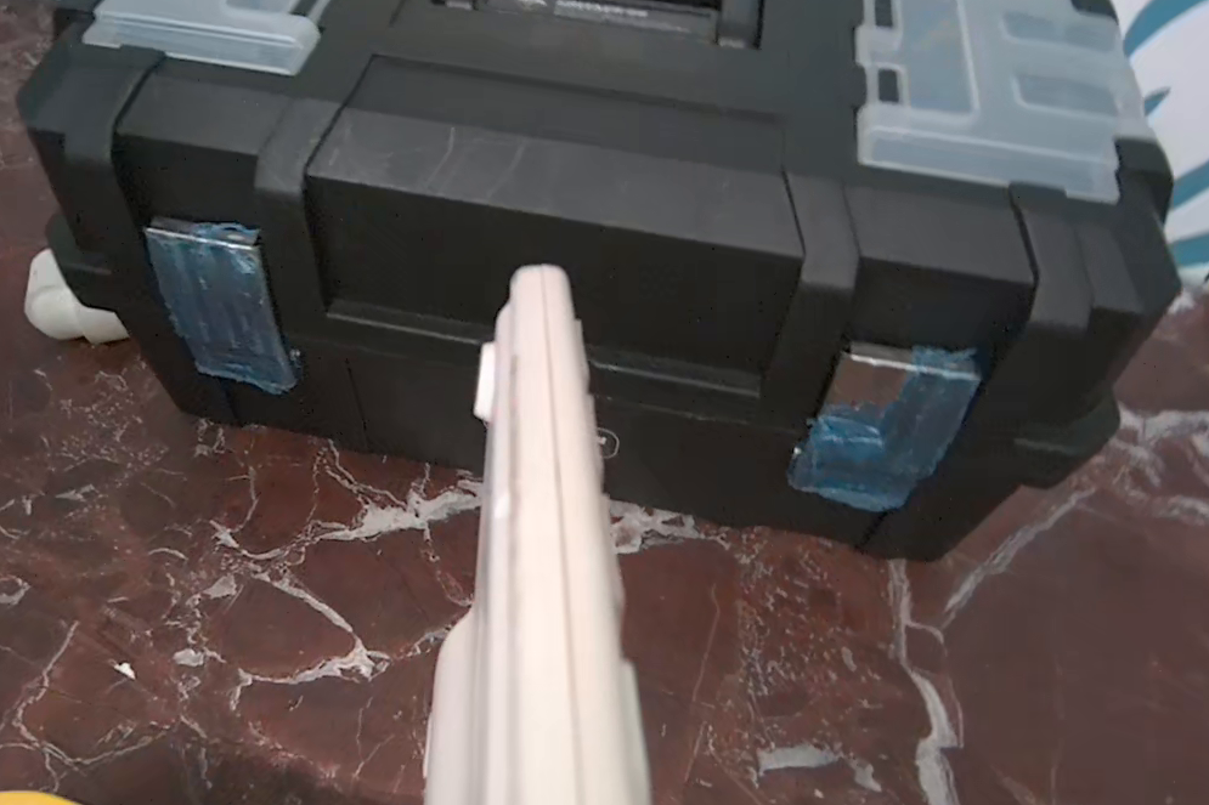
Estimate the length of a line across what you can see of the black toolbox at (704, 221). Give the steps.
Physical span ≈ 38.2 cm
Opposite edges: (28, 133), (1180, 283)
Span in pixels = sqrt((1180 - 28)^2 + (283 - 133)^2) = 1162 px
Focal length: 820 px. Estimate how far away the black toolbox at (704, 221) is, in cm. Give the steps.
Distance from the camera = focal length * physical span / span in pixels = 820 * 38.2 / 1162 = 27.0 cm
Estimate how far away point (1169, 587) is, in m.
0.386
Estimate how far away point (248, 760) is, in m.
0.333
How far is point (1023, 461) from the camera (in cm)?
29.4
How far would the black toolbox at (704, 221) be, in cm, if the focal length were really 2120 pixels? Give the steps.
Distance from the camera = focal length * physical span / span in pixels = 2120 * 38.2 / 1162 = 69.7 cm
